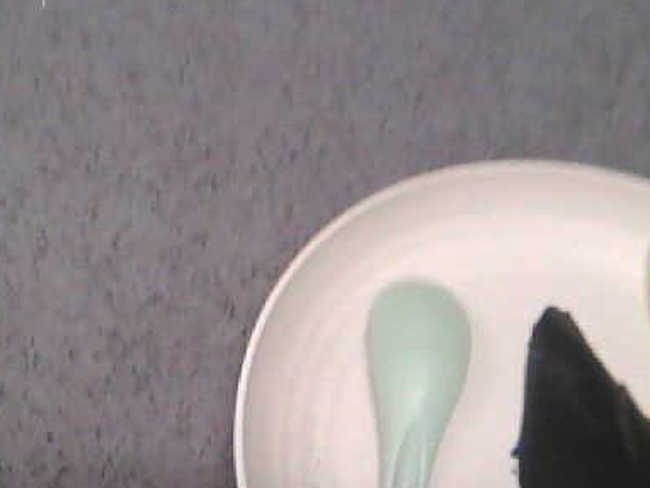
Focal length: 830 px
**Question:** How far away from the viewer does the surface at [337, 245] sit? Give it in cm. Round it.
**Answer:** 31 cm

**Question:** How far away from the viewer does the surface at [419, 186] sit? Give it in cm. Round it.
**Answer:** 32 cm

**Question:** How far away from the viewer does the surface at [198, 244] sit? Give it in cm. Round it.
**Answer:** 33 cm

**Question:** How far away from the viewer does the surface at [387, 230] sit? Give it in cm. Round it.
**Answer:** 32 cm

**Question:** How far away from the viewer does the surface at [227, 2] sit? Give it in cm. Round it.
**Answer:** 41 cm

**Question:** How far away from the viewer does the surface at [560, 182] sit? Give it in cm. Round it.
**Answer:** 33 cm

